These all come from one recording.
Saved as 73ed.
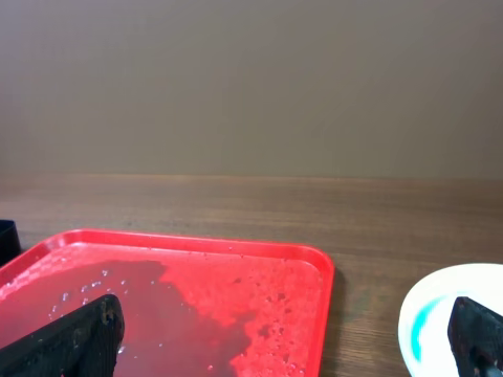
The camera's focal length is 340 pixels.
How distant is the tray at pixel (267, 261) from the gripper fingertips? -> Roughly 12.8 inches
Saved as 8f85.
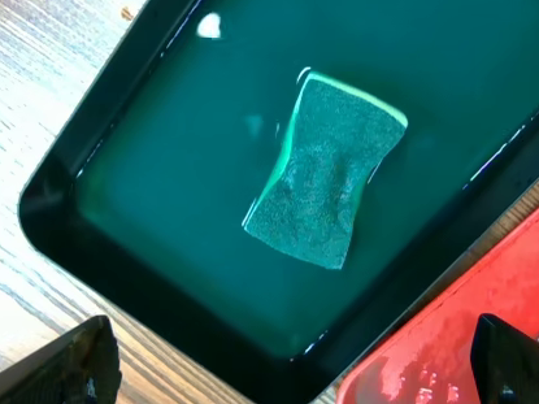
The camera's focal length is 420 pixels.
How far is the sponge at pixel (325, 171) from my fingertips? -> Roughly 4.9 inches
